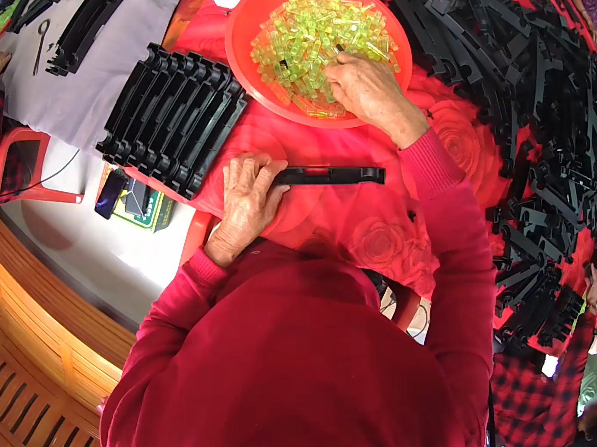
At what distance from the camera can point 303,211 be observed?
393mm

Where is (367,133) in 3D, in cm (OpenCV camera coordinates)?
(10.7, -13.5, 37.9)

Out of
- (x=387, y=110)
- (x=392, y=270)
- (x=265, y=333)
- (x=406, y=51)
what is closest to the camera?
(x=265, y=333)

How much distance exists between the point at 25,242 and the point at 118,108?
135.6 centimetres

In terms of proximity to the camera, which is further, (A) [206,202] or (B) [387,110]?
(A) [206,202]

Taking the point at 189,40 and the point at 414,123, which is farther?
the point at 189,40

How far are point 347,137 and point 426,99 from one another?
0.171 metres

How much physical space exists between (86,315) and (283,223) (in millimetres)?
948

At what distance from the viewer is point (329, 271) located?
36.3 cm

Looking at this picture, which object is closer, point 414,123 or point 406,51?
point 414,123

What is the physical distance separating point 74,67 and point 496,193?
34.36 inches

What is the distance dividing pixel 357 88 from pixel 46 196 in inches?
56.88

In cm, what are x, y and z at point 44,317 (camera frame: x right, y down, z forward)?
(-94.4, 37.4, 60.9)

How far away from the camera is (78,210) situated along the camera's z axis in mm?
877

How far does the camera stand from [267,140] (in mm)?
371

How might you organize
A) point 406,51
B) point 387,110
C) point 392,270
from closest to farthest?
1. point 387,110
2. point 406,51
3. point 392,270

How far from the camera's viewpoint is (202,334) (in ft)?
0.800

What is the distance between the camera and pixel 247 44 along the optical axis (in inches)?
12.06

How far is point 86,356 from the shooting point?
0.635 metres

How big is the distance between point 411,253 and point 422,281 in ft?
0.246

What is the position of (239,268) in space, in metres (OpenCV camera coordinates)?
(-0.093, 0.072, 0.413)

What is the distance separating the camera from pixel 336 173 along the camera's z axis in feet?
1.262

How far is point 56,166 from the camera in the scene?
0.830m
